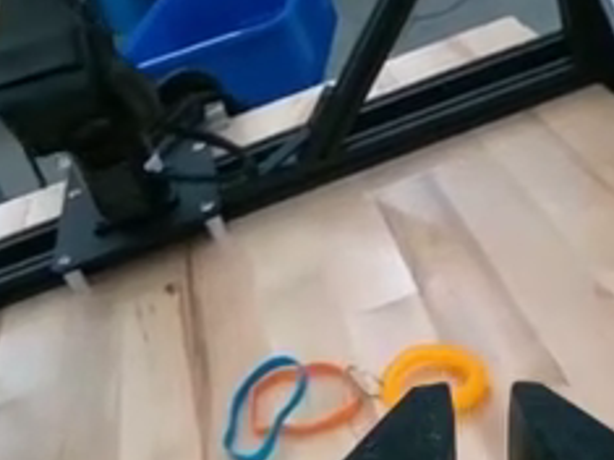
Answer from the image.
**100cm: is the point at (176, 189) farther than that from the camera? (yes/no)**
No

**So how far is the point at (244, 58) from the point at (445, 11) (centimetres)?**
150.0cm

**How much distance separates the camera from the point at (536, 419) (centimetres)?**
9.0cm

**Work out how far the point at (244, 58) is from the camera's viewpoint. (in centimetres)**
175.6cm

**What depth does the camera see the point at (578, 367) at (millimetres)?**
400mm

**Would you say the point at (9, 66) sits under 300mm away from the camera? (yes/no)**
No

